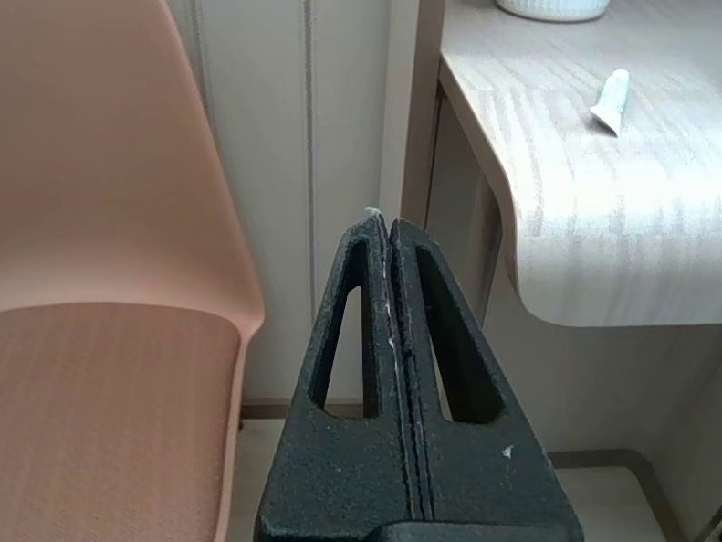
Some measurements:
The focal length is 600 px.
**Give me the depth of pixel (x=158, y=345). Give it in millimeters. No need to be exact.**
497 millimetres.

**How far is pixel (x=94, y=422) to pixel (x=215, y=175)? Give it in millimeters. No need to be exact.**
220 millimetres.

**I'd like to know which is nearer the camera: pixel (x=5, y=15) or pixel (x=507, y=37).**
Pixel (x=507, y=37).

